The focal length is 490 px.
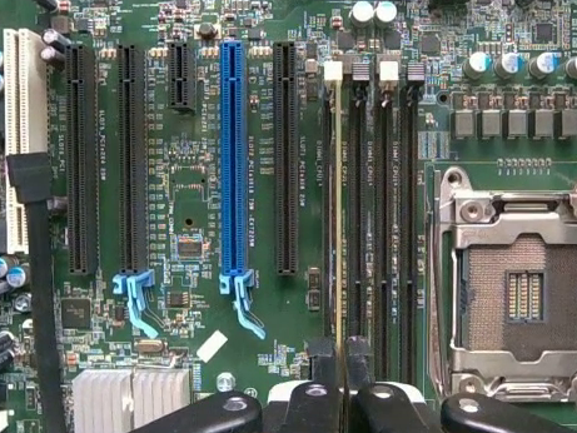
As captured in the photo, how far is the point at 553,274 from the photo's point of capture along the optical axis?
0.193 m

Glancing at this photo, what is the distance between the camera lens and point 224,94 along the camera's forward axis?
0.189 meters

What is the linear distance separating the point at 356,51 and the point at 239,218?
0.081 meters

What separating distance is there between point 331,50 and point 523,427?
0.487 feet

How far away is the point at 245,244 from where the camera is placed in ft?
0.645

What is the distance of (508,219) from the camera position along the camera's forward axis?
19.0 centimetres

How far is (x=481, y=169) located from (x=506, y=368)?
8.0 cm

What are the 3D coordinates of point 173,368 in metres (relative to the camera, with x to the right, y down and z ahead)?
(-0.047, 0.062, 0.206)

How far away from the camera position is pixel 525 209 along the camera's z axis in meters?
0.191

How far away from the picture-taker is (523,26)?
18.9 cm

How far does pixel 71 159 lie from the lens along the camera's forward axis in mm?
197

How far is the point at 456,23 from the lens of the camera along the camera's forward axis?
7.48 inches

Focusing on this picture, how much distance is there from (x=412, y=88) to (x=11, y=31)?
0.498 feet

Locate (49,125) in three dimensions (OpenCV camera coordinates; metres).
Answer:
(-0.097, -0.037, 0.201)

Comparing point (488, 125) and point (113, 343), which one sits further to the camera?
point (113, 343)
